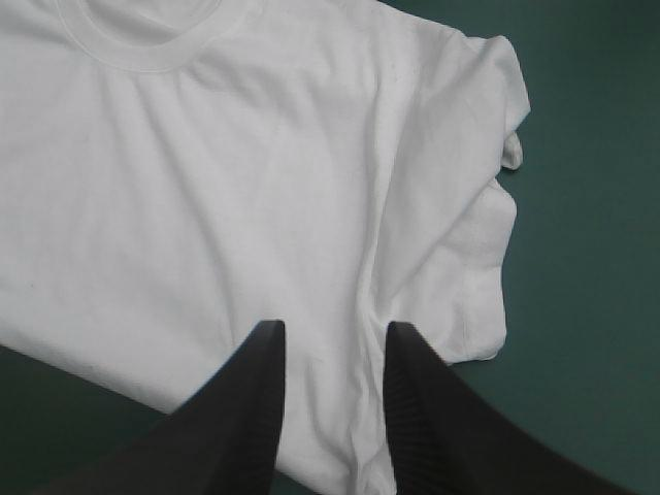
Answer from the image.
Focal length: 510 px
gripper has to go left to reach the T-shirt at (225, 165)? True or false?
true
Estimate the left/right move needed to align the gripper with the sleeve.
right: 72 mm
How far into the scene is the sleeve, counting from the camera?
about 316 mm
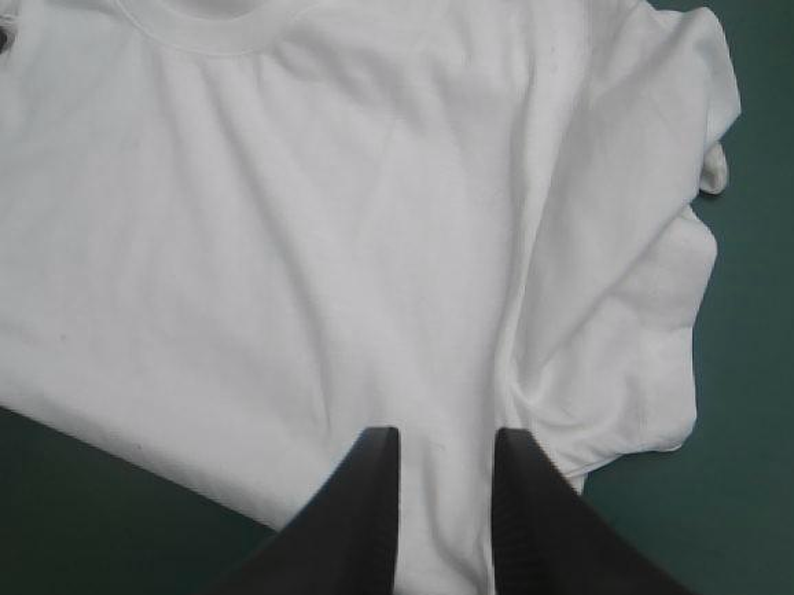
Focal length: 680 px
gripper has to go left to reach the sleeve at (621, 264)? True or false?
false
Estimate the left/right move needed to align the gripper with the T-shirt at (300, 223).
left: 72 mm
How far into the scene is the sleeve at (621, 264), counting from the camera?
about 309 mm
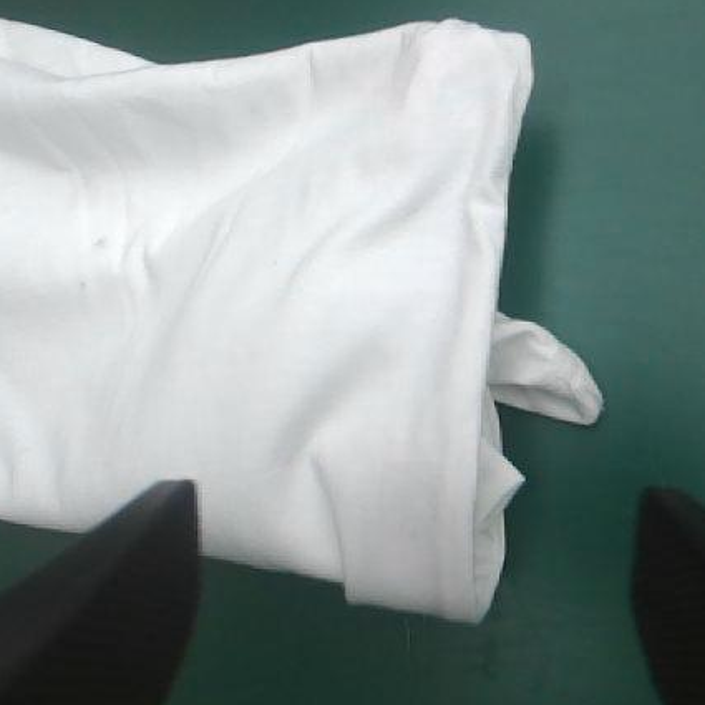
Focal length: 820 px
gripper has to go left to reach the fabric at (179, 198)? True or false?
true
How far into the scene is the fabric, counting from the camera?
about 280 mm
